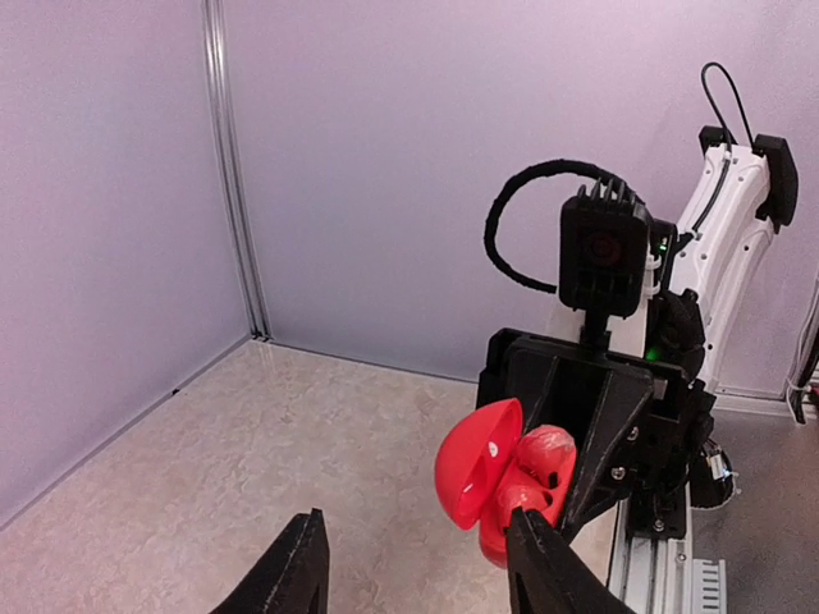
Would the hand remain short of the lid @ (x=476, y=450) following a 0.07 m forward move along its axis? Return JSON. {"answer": false}
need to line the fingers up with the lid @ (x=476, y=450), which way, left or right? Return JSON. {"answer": "right"}
